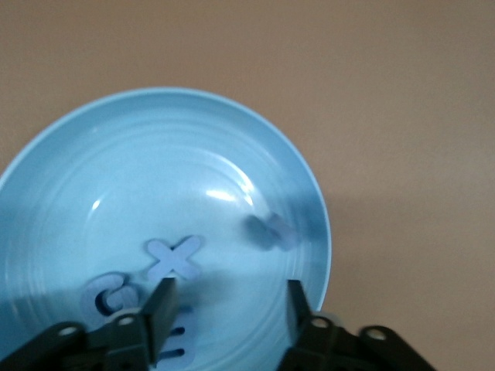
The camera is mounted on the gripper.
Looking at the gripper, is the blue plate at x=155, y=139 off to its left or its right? left
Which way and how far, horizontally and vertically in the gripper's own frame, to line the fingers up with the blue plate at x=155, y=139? left 0.048 meters, up 0.091 meters
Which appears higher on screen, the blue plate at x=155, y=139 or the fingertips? the blue plate at x=155, y=139
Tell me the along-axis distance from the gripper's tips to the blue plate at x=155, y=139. 0.028 meters
